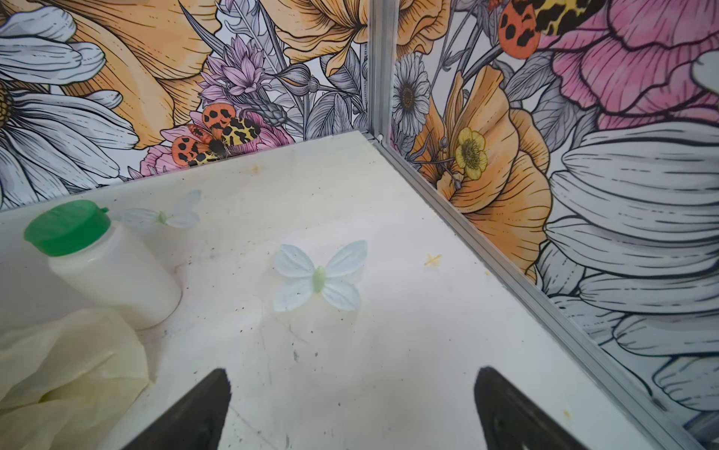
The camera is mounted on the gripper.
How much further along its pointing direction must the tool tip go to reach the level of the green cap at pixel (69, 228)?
About 3.7 inches, forward only.
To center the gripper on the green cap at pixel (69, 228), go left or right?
From what I can see, left.
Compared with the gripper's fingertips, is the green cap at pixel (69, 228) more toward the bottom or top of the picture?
The green cap at pixel (69, 228) is closer to the top edge than the gripper's fingertips.
